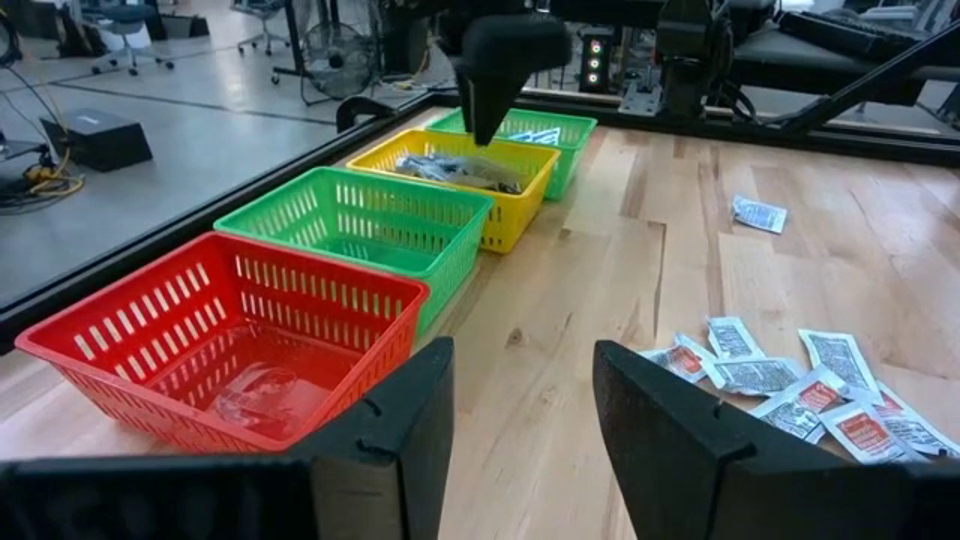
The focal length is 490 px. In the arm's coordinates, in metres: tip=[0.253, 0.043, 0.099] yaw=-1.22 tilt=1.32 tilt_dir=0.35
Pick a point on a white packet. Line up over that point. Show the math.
White packet: pixel (831, 347)
Going straight down, the gripper lands: below the picture
Error right in the picture ≈ 0.222 m
Error up in the picture ≈ 0.158 m
Picture right, in the arm's axes = (cos(yaw), sin(yaw)) = (cos(-1.22), sin(-1.22)) = (0.344, -0.939)
Picture up, in the arm's axes = (-sin(yaw), cos(yaw)) = (0.939, 0.344)
Move = error right × picture right + error up × picture up = 0.222 × (0.344, -0.939) + 0.158 × (0.939, 0.344) = (0.225, -0.154) m
Goal = tip + move = (0.253, 0.043) + (0.225, -0.154) = (0.478, -0.111) m
Length of the move = √(0.225² + (-0.154)²) = 0.273 m
Already lined up (within 0.02 m)? 0.273 ≥ 0.02, so no
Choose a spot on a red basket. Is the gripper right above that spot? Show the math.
Red basket: pixel (225, 350)
Going straight down, the gripper lands: below the picture
Error right in the picture ≈ -0.173 m
Error up in the picture ≈ 0.143 m
Picture right, in the arm's axes = (cos(yaw), sin(yaw)) = (cos(-1.22), sin(-1.22)) = (0.344, -0.939)
Picture up, in the arm's axes = (-sin(yaw), cos(yaw)) = (0.939, 0.344)
Move = error right × picture right + error up × picture up = -0.173 × (0.344, -0.939) + 0.143 × (0.939, 0.344) = (0.075, 0.212) m
Goal = tip + move = (0.253, 0.043) + (0.075, 0.212) = (0.328, 0.255) m
Length of the move = √(0.075² + 0.212²) = 0.225 m
Lined up (within 0.02 m)? 0.225 ≥ 0.02, so no
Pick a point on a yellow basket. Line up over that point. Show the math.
Yellow basket: pixel (528, 158)
Going straight down, the gripper lands: below the picture
Error right in the picture ≈ 0.032 m
Error up in the picture ≈ 0.380 m
Picture right, in the arm's axes = (cos(yaw), sin(yaw)) = (cos(-1.22), sin(-1.22)) = (0.344, -0.939)
Picture up, in the arm's axes = (-sin(yaw), cos(yaw)) = (0.939, 0.344)
Move = error right × picture right + error up × picture up = 0.032 × (0.344, -0.939) + 0.380 × (0.939, 0.344) = (0.368, 0.101) m
Goal = tip + move = (0.253, 0.043) + (0.368, 0.101) = (0.621, 0.144) m
Length of the move = √(0.368² + 0.101²) = 0.382 m
Already lined up (within 0.02 m)? 0.382 ≥ 0.02, so no
